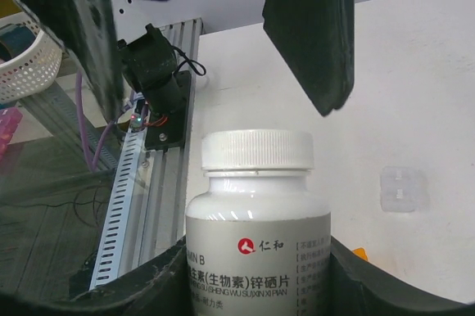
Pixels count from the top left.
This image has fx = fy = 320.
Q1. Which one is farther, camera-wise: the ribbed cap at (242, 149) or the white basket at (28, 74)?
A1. white basket

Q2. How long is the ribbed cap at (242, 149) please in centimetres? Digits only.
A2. 3.5

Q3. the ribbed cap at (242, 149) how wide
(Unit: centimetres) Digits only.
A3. 1.2

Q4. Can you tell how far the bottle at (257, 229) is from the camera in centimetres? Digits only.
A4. 8.9

